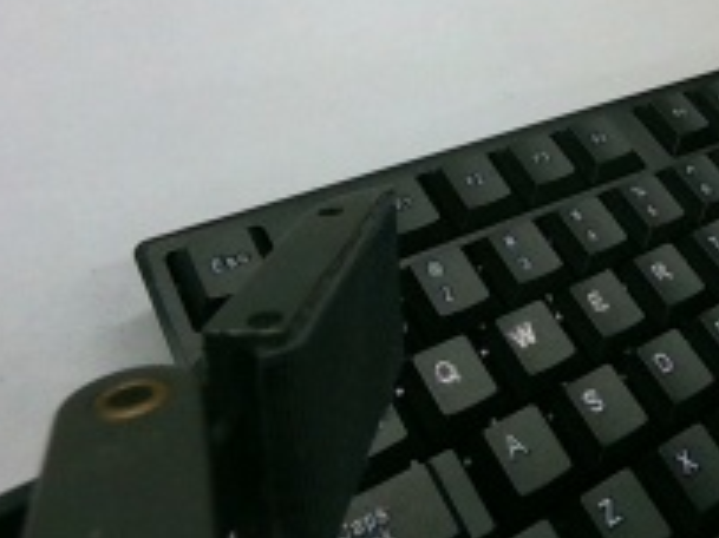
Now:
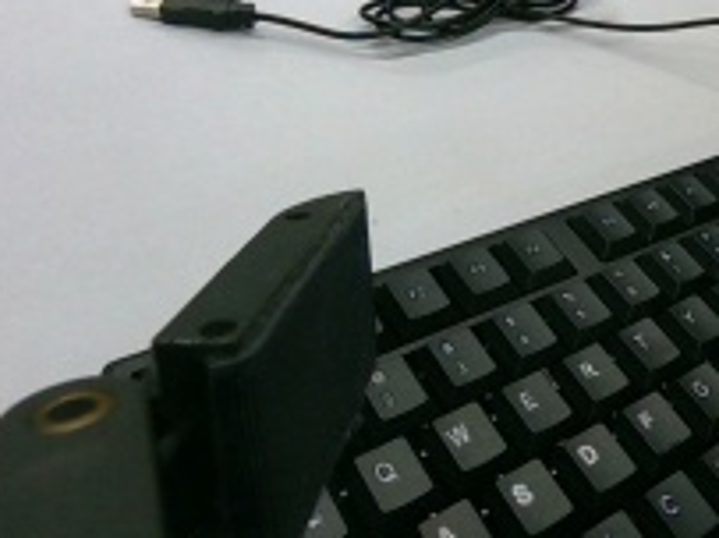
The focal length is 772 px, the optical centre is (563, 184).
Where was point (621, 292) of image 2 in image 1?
[694, 189]
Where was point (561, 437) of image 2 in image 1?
[633, 342]
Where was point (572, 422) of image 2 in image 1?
[644, 327]
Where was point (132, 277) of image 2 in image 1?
[163, 151]
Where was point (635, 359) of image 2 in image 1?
[710, 262]
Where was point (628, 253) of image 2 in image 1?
[700, 147]
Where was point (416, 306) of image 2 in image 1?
[474, 194]
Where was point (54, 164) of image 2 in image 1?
[74, 26]
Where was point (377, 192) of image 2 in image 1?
[423, 74]
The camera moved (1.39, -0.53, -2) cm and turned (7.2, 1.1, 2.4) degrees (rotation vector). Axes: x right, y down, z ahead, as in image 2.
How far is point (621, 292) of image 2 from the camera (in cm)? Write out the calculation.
Match in image 1: (694, 189)
Lens distortion: small
Corrected for the turn = (694, 189) rotated by (-7.2, -1.1, -2.4) degrees = (682, 281)
Disparity in x = 682 - 621 = 61 px
Pixels from centre = 682 - 563 = 119 px
Depth = (focal length × move right - pixels from centre × move ahead) / disparity = (772 × 1.39 - 119 × (-2)) / 61 = (1073.08 - (-238)) / 61 = 1311.08 / 61 = 21.5 cm
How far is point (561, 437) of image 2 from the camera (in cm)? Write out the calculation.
Match in image 1: (633, 342)
Lens distortion: small
Corrected for the turn = (633, 342) rotated by (-7.2, -1.1, -2.4) degrees = (629, 443)
Disparity in x = 629 - 561 = 68 px
Pixels from centre = 629 - 563 = 66 px
Depth = (focal length × move right - pixels from centre × move ahead) / disparity = (772 × 1.39 - 66 × (-2)) / 68 = (1073.08 - (-132)) / 68 = 1205.08 / 68 = 17.7 cm
